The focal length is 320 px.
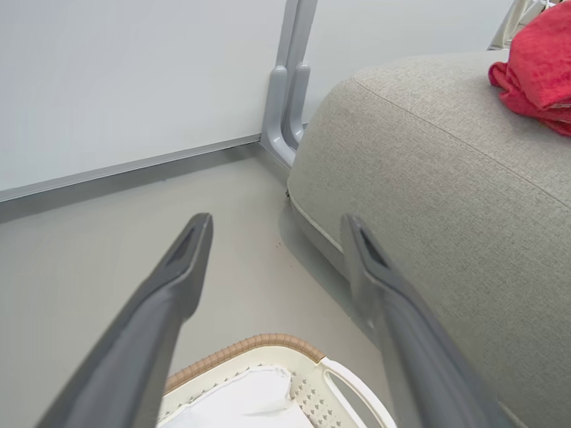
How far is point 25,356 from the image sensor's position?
380 millimetres

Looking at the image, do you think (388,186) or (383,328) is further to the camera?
(388,186)

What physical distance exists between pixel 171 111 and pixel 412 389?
0.592 m

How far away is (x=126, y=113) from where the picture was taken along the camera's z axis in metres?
0.511

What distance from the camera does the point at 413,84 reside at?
1.313 ft

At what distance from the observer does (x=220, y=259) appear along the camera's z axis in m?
0.551

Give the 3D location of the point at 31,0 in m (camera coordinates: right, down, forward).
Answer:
(-0.301, -0.255, 0.346)

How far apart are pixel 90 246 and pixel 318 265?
393 millimetres

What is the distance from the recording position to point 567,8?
1.026ft

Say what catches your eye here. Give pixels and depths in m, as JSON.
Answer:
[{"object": "basket", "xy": [267, 349], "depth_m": 0.324}]

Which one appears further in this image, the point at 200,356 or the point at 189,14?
the point at 189,14

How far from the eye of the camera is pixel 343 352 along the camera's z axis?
484 millimetres

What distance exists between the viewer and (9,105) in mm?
398

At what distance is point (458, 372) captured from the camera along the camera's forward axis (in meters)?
0.060

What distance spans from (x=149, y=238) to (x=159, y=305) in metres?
0.521

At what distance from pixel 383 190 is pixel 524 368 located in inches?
9.08

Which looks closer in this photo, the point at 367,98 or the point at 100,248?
the point at 367,98

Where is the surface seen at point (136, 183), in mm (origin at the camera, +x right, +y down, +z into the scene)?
(-303, -63, 638)
